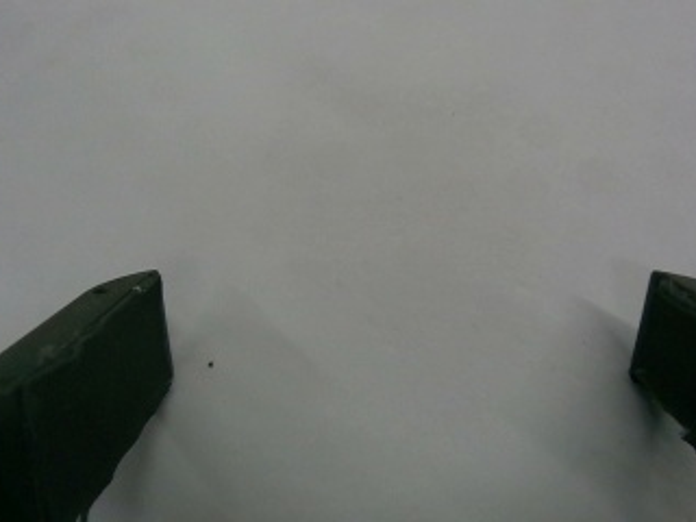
Prompt: So is the surface at [107, 151] further from the camera than 20 cm, would you say? Yes or no?
Response: No.

Prompt: Find which of the surface at [423, 259] and the surface at [309, 42] lies farther from the camera.
Response: It's the surface at [309, 42].

Prompt: Range to the surface at [349, 462] in centimeters?
Response: Its depth is about 8.9 cm.

Prompt: Camera-to-surface at [486, 172] range in centimeters?
Response: Looks like 11.6 cm.

